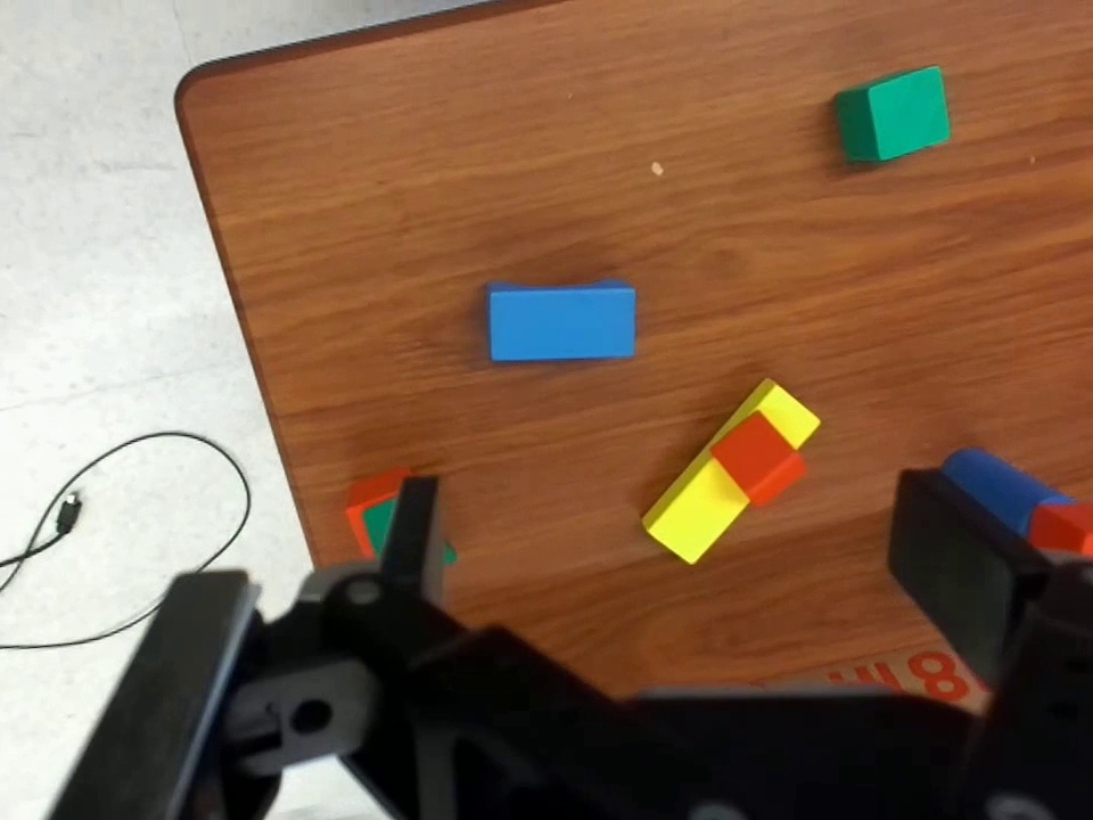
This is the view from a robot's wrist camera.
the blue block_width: 1.3 inches
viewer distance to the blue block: 14.3 inches
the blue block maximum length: 2.5 inches
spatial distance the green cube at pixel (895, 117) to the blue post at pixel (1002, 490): 6.6 inches
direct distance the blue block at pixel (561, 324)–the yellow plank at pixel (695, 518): 4.6 inches
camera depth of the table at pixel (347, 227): 14.5 inches
